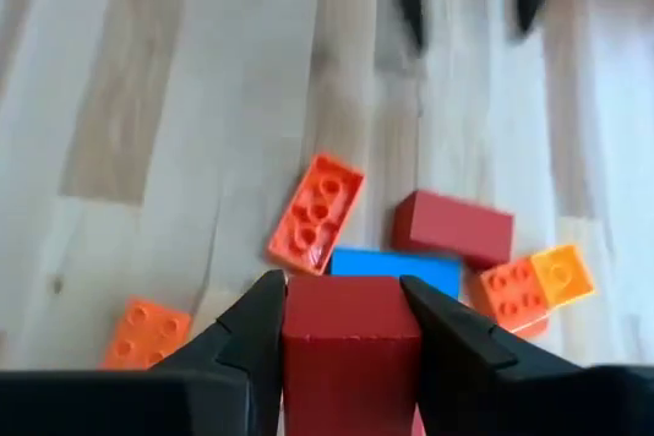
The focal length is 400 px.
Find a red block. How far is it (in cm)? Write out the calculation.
Pixel: (350, 349)
Edge pixels: (283, 358), (419, 358)
Span in the image = 419 − 283 = 136 px
True span ≈ 2.8 cm
Distance from the camera = focal length × true span ÷ span in the image = 400 × 2.8 ÷ 136 = 8.2 cm
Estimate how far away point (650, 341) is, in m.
0.253
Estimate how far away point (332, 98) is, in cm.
26.2
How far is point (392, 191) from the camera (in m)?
0.251
